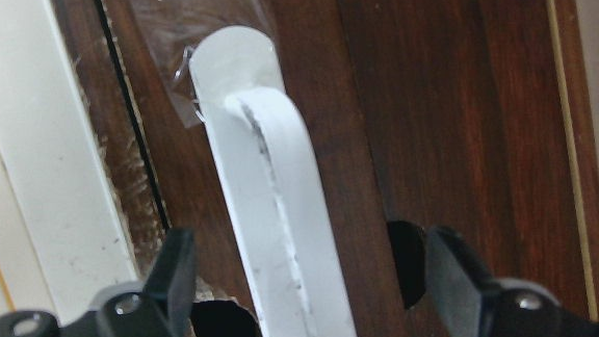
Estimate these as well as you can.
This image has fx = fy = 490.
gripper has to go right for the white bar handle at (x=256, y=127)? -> no
